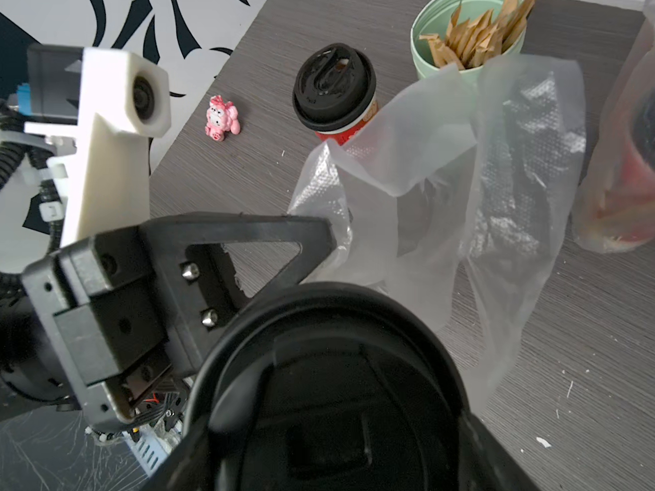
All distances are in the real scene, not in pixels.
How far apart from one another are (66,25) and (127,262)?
597mm

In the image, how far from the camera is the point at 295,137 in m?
0.559

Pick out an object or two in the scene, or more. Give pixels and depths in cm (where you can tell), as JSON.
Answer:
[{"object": "clear bag", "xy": [491, 185]}, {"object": "red cup", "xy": [336, 91], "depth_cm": 32.7}, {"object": "lid", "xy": [326, 402], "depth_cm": 8.3}]

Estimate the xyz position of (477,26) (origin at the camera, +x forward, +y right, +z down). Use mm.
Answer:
(256, 118, -160)

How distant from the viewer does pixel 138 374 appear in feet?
0.476

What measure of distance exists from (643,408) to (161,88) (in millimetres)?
466

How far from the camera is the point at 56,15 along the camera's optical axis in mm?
516

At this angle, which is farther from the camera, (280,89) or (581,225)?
(280,89)

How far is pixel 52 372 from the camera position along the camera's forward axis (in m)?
0.167

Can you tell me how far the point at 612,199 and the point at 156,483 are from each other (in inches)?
14.01

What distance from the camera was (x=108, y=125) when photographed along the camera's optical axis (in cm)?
15.2

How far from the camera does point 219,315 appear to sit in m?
0.161

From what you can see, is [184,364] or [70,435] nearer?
[184,364]

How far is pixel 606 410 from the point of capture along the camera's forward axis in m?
0.324

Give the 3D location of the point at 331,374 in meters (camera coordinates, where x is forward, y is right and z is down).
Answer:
(0.083, 0.001, 0.029)

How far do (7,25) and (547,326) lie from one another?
0.790 meters

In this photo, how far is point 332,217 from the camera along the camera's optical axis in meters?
0.160
